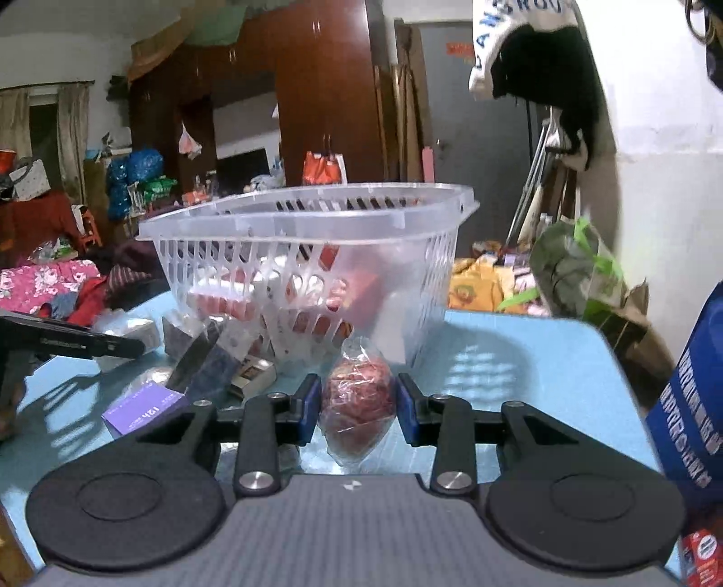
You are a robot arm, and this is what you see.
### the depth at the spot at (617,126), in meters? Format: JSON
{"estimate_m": 0.69}

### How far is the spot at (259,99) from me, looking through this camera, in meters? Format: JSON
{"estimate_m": 2.58}

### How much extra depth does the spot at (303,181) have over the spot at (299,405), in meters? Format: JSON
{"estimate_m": 2.19}

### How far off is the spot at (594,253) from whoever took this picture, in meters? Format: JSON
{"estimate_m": 0.54}

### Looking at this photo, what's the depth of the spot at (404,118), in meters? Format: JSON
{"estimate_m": 2.27}

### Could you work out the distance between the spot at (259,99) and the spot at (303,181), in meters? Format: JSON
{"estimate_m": 1.13}

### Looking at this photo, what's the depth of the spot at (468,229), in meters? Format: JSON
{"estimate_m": 2.43}

